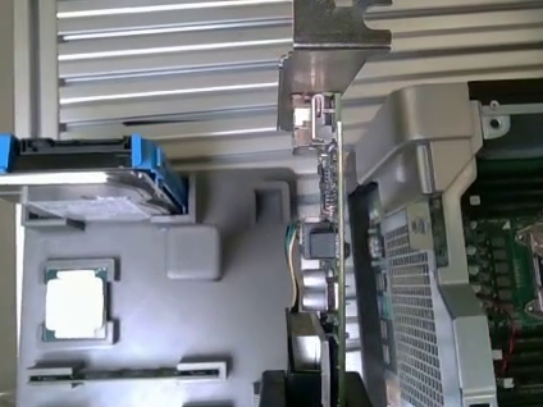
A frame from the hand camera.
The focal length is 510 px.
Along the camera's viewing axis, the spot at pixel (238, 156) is 17in out.
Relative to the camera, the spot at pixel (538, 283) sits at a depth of 15in.
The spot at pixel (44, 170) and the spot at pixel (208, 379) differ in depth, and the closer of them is the spot at pixel (44, 170).
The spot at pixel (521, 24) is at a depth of 18in.
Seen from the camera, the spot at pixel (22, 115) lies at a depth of 17in.
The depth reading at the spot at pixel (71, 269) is 15in.
